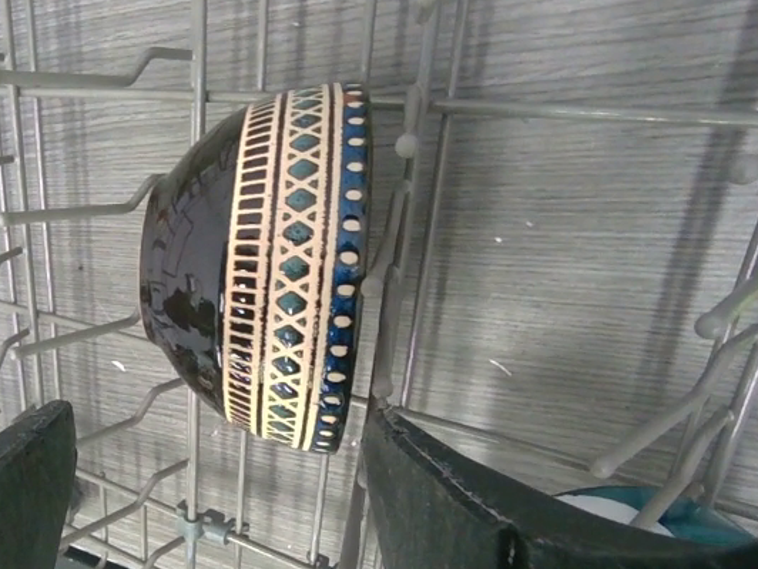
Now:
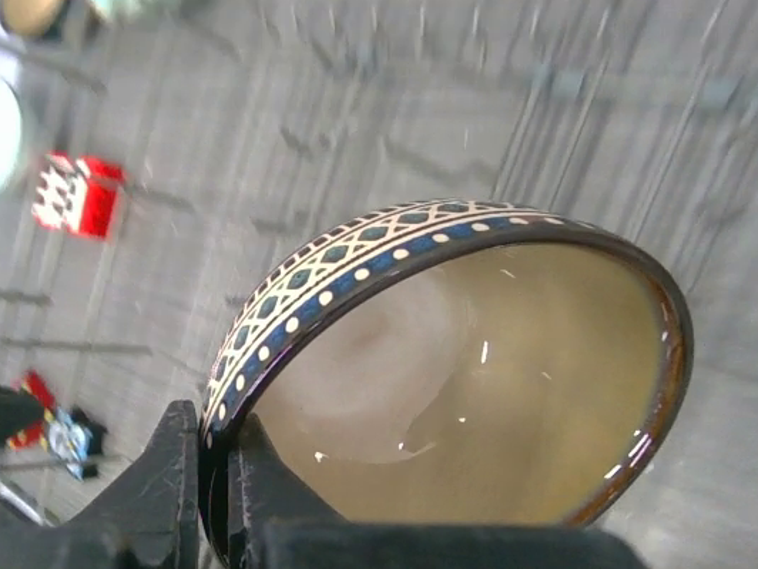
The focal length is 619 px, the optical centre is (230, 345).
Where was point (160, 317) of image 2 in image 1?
out of view
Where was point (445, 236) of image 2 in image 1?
moved
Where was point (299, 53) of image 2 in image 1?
out of view
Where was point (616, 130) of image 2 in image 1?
out of view
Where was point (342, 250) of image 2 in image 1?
moved
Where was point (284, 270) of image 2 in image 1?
moved
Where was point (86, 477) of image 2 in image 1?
out of view
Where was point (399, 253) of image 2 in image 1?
moved
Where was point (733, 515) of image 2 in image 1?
[598, 264]
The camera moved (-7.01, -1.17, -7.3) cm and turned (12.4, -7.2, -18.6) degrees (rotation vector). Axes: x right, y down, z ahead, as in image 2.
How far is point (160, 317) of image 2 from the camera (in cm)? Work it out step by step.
Match in image 1: out of view, so can't triangulate
Estimated depth ≈ 50.8 cm
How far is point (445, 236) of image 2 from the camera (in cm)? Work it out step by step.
Match in image 1: it moved, so can't triangulate
Estimated depth ≈ 10.8 cm
